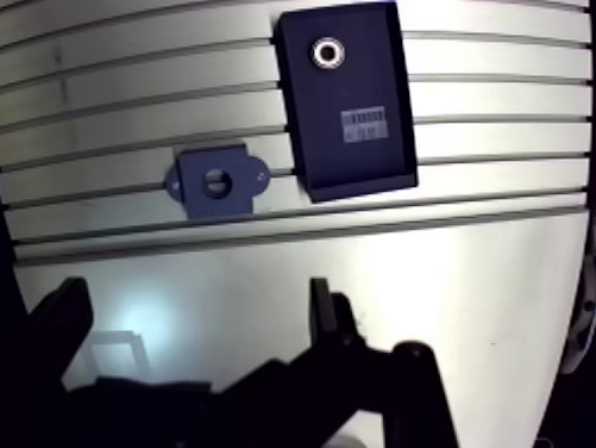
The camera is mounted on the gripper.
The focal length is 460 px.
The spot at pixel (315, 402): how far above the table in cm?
42.3 cm.
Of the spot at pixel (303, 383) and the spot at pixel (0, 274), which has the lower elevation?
The spot at pixel (0, 274).
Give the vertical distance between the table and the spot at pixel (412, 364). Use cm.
41.6 cm.
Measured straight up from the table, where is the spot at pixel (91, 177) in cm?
0.0 cm.
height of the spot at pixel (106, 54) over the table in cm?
0.0 cm.
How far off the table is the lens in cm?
51.0 cm.
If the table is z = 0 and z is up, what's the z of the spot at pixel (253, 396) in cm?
42.9 cm.
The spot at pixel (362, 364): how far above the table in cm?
40.8 cm.
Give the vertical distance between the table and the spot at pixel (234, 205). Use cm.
1.9 cm.
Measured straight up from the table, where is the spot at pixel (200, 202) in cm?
2.0 cm.
